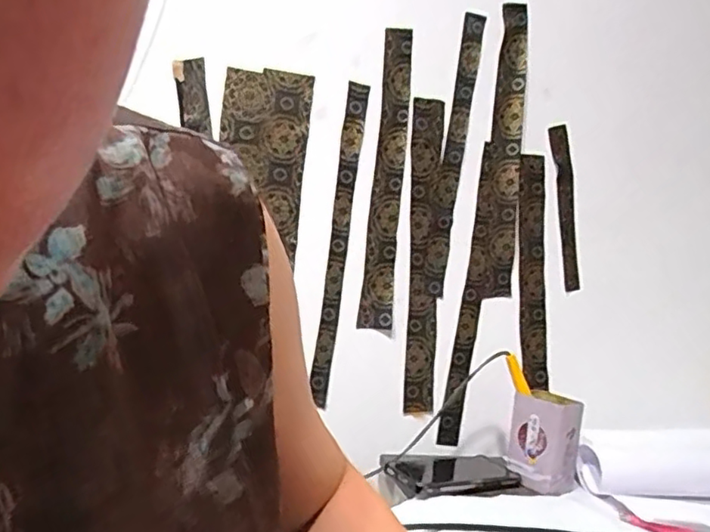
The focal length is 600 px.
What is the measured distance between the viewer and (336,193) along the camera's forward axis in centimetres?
82.3

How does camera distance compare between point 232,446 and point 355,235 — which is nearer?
point 232,446

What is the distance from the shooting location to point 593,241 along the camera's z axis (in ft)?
4.083

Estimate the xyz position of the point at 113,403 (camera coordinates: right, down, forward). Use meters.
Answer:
(-0.080, 0.046, 0.198)

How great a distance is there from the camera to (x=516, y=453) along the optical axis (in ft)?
2.551

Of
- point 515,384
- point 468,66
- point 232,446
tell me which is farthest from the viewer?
point 468,66

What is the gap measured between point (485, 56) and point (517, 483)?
59.1 centimetres

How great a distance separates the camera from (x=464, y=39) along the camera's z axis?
0.862m

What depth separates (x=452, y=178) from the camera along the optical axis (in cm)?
86.1

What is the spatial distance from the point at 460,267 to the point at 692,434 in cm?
43.8

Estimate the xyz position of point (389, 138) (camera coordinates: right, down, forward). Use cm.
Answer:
(4.9, -17.8, 83.5)

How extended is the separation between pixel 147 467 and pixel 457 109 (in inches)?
29.70

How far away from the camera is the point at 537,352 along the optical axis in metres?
0.905

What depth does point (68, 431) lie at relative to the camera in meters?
0.183

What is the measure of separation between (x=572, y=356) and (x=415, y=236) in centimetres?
61.3

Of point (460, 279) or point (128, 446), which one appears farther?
point (460, 279)

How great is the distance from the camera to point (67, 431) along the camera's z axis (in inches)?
7.19

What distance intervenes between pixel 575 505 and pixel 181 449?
63.6cm

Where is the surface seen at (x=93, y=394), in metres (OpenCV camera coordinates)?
(-0.084, 0.041, 0.191)

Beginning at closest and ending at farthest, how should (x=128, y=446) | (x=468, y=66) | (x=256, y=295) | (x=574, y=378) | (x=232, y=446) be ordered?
(x=128, y=446), (x=232, y=446), (x=256, y=295), (x=468, y=66), (x=574, y=378)

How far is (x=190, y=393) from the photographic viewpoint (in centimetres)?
22.8

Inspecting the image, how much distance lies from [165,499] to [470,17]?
2.677 feet

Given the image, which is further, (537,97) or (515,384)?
(537,97)
